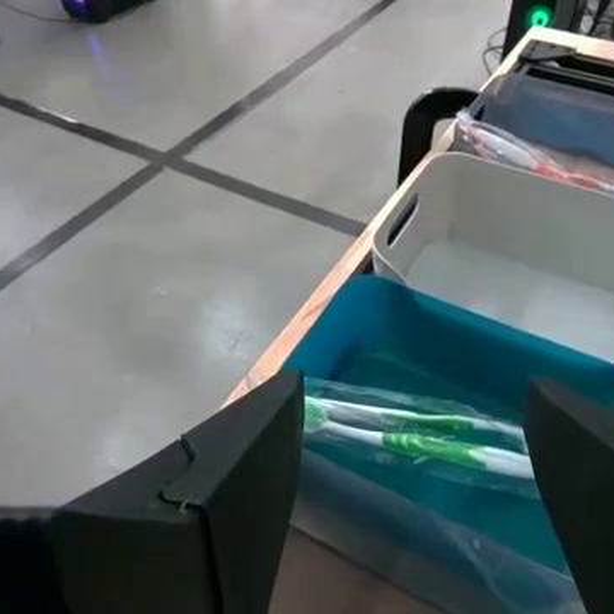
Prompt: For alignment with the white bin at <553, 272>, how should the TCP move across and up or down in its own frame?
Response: right by 13.6cm and down by 6.5cm

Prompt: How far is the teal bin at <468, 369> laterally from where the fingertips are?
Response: right by 5.2cm

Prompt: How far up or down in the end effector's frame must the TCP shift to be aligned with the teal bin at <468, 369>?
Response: down by 9.7cm

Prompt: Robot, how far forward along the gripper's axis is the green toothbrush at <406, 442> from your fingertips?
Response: about 15.2cm

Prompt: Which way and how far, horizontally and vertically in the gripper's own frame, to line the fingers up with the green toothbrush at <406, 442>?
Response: right by 0.9cm and down by 10.7cm

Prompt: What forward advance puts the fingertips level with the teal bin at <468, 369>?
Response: about 21.9cm

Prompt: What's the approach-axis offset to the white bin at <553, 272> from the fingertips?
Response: about 32.9cm

